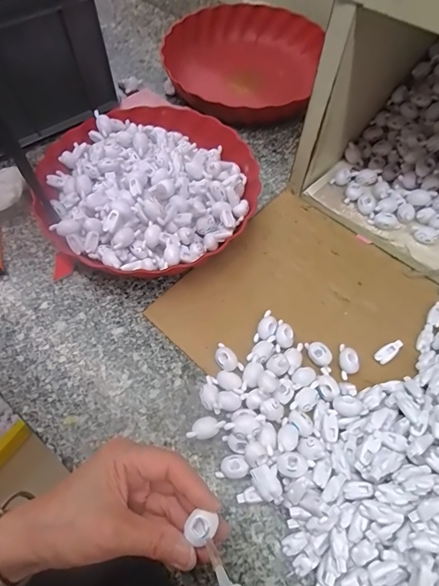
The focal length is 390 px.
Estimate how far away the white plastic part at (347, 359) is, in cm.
37.0
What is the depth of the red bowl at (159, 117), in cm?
44.6
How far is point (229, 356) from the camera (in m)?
0.362
